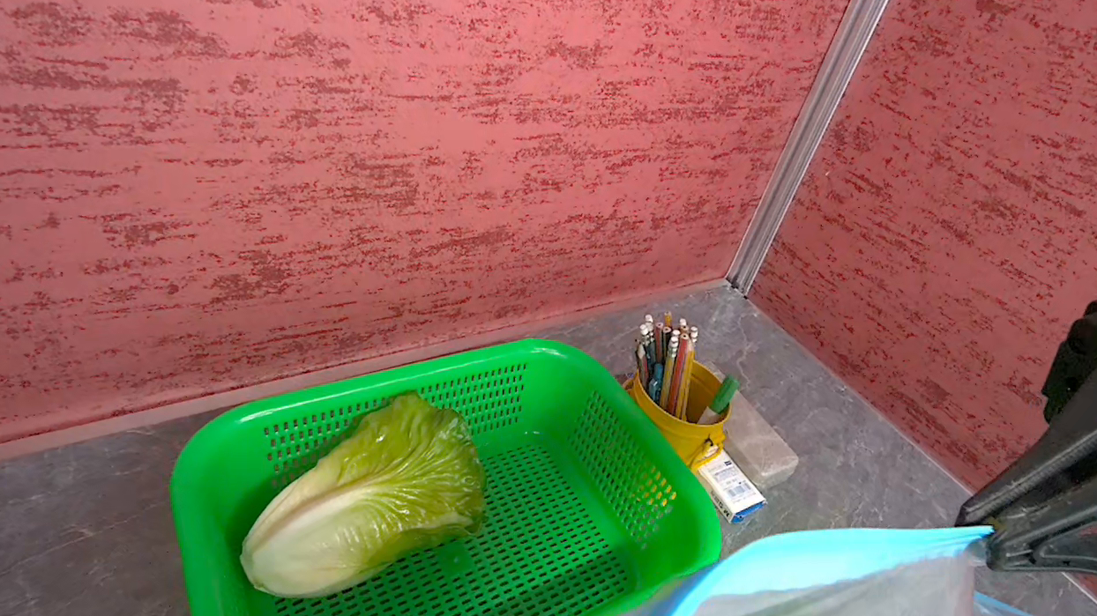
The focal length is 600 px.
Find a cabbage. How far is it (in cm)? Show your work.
Location: (390, 495)
Opposite edges: (334, 448), (385, 566)
Apparent size = sqrt((385 - 334)**2 + (566 - 448)**2) = 129 px
True size ~ 9.2 cm
Distance from the camera = focal length * true size / apparent size = 600 * 9.2 / 129 = 42.8 cm
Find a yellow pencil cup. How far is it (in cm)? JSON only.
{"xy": [690, 436], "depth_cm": 54.8}
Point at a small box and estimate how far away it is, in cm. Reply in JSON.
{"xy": [736, 499], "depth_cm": 62.2}
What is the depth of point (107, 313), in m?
0.501
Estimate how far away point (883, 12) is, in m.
0.792
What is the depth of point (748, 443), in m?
0.659
